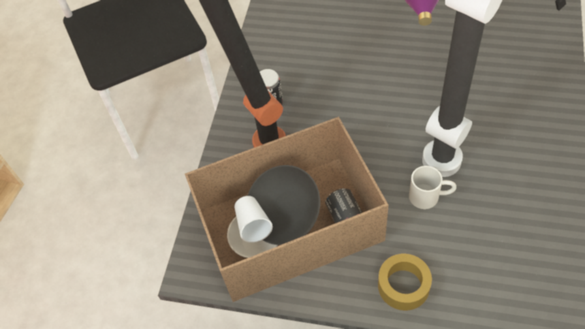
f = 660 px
**the camera and the cup at (248,214) less than 2.4 feet apart? Return a boolean.**
False

**Depth to the point at (431,51), please.**
6.1 feet

**Need depth of the point at (17,217) from the camera.**
8.3 feet

**The mug at (427,182) is how far from the camera?**
5.2 feet

**Straight-line distance, the mug at (427,182) to the cup at (248,214)?**
1.5 feet

